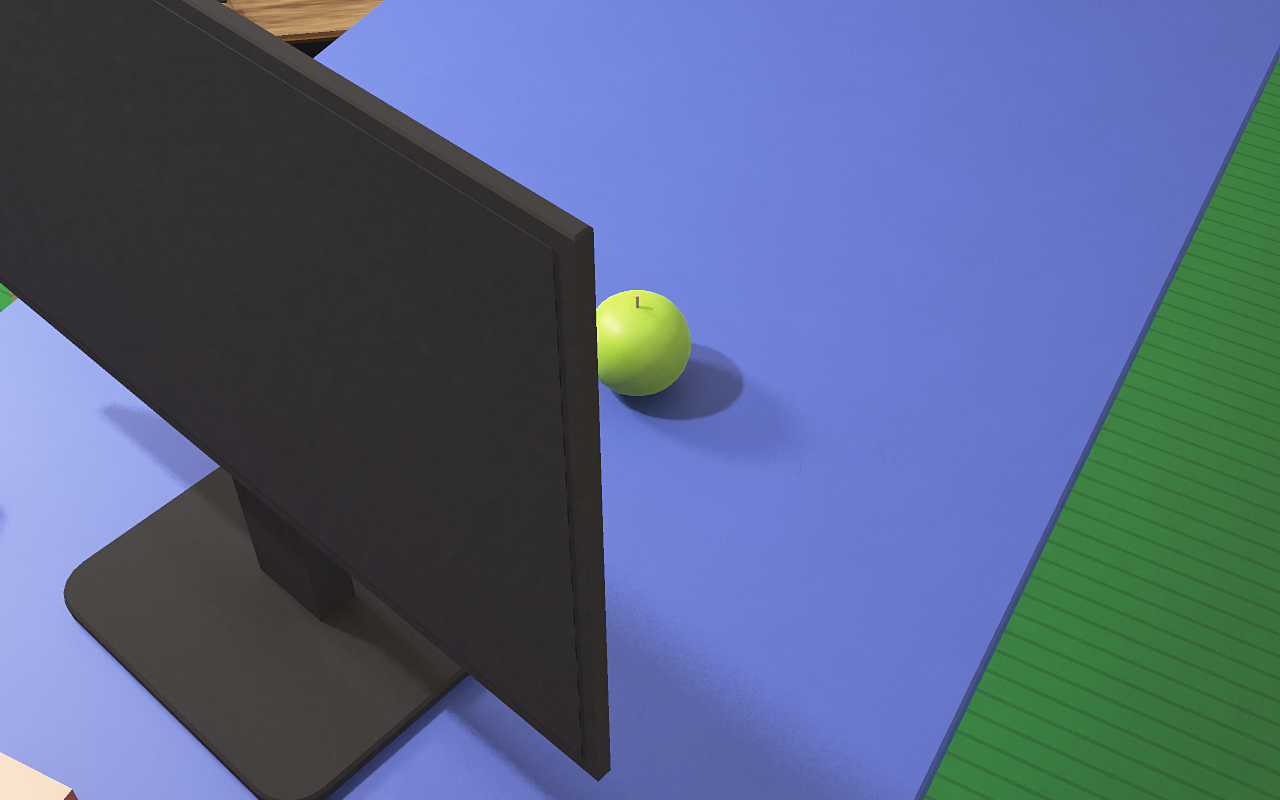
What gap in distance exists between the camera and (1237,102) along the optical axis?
1.198 metres

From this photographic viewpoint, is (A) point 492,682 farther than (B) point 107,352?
No

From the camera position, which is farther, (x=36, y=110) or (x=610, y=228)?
(x=610, y=228)

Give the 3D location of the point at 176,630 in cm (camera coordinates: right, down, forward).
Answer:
(-26.0, 12.9, 84.6)

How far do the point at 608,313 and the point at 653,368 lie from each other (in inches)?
1.78

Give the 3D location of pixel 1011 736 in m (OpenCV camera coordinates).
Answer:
(0.443, 0.401, 1.803)

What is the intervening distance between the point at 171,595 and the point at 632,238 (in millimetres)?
414

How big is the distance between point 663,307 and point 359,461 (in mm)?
345

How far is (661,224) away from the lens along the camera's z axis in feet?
3.602

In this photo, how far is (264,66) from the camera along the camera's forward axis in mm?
505

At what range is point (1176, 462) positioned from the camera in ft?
6.875

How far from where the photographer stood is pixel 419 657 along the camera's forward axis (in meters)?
0.834

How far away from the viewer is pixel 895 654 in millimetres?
847

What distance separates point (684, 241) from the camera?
3.561ft

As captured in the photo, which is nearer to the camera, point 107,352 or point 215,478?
point 107,352

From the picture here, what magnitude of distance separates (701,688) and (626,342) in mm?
225

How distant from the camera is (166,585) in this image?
86.7cm
